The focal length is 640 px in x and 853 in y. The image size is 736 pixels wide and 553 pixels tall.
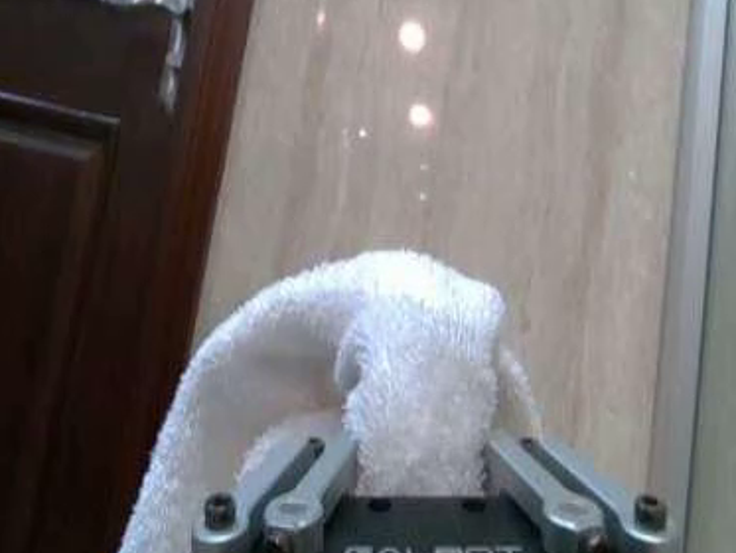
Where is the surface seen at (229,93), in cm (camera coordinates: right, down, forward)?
(-15.9, -15.9, 73.2)

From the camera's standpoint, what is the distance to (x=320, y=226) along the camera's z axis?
0.732 meters

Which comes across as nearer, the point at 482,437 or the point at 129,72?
the point at 482,437

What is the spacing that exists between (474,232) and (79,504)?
0.552m

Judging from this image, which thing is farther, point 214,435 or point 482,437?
point 214,435

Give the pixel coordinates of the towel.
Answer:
(334, 411)

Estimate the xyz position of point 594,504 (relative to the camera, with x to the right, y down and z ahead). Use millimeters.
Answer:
(51, 38, 144)

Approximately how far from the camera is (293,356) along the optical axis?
22.0cm

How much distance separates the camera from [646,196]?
712mm

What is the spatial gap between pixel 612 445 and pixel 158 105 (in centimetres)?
65.1

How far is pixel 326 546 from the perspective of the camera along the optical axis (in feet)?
0.457

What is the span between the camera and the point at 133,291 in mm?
840

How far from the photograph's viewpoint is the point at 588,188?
0.717 metres

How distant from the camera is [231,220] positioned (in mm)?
739

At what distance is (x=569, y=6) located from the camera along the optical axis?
2.426 feet

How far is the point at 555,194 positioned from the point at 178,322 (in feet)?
1.425

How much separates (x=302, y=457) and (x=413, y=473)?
0.033 metres

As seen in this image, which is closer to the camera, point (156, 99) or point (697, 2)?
point (697, 2)
